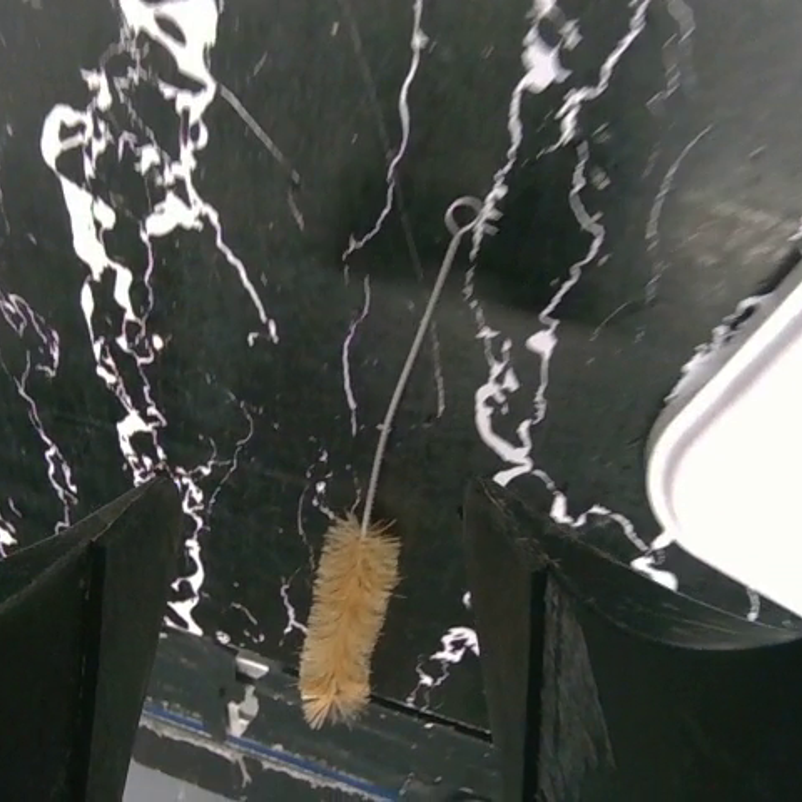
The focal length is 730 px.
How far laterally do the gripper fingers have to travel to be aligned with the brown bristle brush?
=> 0.9 cm right
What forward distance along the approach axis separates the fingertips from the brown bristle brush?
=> 3.2 cm
